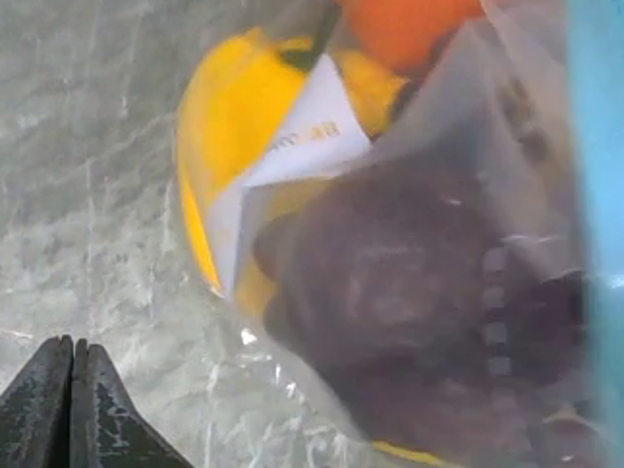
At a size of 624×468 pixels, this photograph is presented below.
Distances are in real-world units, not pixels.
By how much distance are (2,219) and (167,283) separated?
2.64 inches

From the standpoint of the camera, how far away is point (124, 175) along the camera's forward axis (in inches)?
12.07

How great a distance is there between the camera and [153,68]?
1.000 ft

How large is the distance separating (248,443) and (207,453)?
17 millimetres

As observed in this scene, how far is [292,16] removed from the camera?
306 millimetres

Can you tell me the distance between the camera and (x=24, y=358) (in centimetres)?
30.5

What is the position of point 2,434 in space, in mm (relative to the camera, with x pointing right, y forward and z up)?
(-36, 92, -23)

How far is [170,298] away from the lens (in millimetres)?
318

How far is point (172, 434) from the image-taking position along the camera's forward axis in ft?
1.068

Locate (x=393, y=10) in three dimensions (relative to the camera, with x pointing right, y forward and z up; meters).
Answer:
(0.022, 0.258, 0.065)

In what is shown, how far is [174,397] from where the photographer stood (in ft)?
1.062

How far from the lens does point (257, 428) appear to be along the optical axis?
335 millimetres

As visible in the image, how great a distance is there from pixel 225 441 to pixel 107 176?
115 mm
